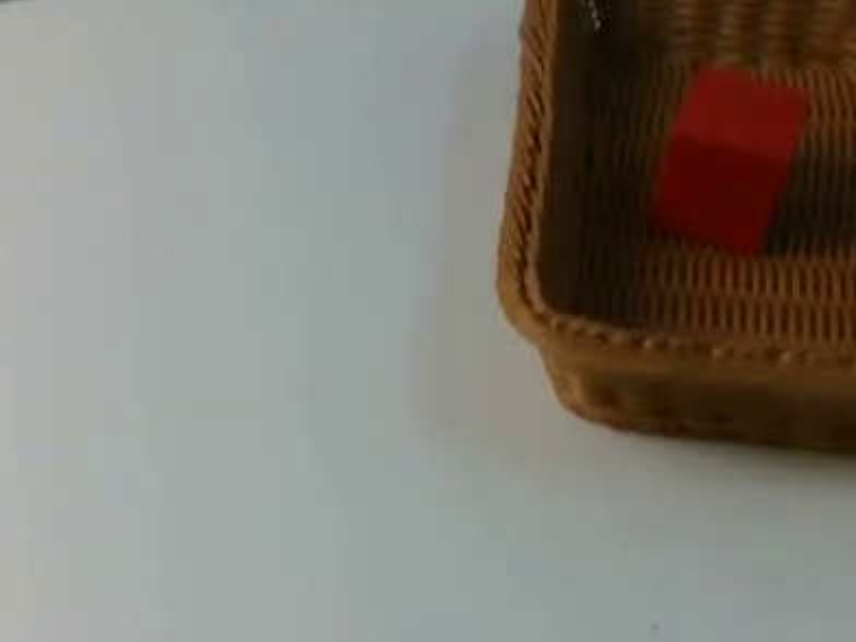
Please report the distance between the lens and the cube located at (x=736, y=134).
55.3cm
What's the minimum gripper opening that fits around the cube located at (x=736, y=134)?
4.9cm
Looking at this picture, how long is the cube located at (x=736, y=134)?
7.0cm
